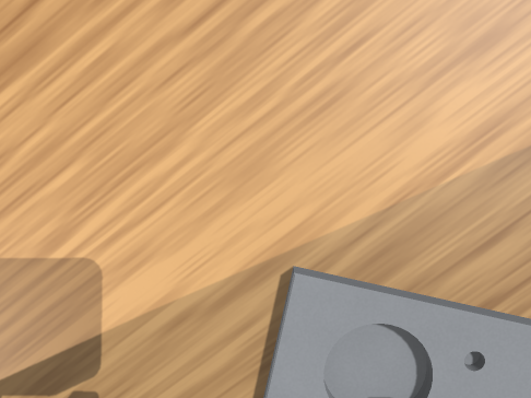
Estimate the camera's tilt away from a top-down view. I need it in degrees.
6

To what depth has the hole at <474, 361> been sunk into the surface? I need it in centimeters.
0.4

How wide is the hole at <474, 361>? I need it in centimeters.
0.5

